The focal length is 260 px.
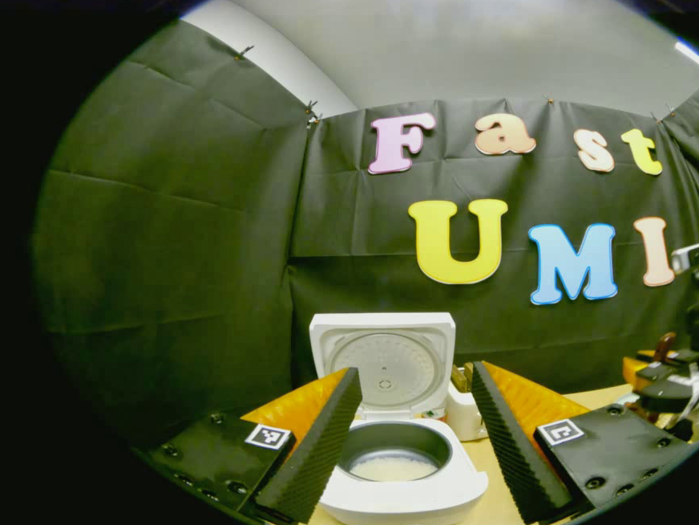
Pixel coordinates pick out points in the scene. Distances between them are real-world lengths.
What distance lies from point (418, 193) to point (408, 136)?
34.1 cm

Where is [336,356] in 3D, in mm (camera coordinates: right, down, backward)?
(-30, 186, -427)

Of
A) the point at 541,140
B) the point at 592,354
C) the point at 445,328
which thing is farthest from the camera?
the point at 541,140

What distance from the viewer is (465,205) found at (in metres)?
0.840

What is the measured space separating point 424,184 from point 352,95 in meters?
2.433

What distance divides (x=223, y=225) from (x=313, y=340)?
0.628 m

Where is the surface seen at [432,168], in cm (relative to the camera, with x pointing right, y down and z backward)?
(31.5, -42.9, -91.6)

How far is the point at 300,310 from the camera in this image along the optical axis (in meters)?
1.042

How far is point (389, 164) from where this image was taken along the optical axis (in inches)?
39.42

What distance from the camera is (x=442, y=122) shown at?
927 mm

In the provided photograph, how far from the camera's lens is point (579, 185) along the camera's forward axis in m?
0.638

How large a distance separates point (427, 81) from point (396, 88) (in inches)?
14.80

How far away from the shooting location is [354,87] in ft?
7.434

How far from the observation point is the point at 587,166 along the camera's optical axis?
0.611 m

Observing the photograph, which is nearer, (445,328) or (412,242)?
(445,328)

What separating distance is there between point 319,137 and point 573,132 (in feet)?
4.025

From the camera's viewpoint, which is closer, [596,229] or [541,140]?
[596,229]

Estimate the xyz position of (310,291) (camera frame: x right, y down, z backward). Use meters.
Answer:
(-0.162, 0.134, -1.032)

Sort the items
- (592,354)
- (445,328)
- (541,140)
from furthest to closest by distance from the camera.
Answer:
(541,140) → (592,354) → (445,328)

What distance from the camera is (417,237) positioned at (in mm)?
897

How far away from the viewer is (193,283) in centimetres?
70.8

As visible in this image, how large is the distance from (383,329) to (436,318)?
0.093 m

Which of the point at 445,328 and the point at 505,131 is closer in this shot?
the point at 445,328
